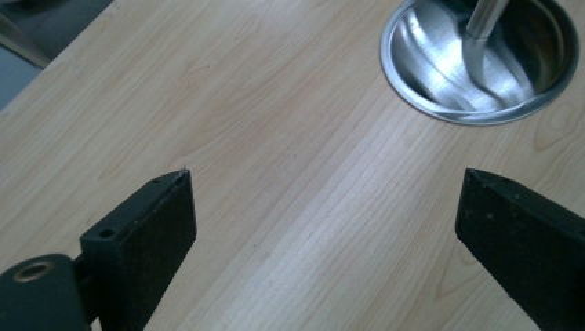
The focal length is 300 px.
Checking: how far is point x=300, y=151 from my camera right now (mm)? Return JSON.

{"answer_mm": 257}

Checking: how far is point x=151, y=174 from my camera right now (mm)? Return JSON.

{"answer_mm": 283}

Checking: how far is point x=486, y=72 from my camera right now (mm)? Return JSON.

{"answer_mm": 239}

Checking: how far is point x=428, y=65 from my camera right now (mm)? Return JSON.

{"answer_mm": 252}

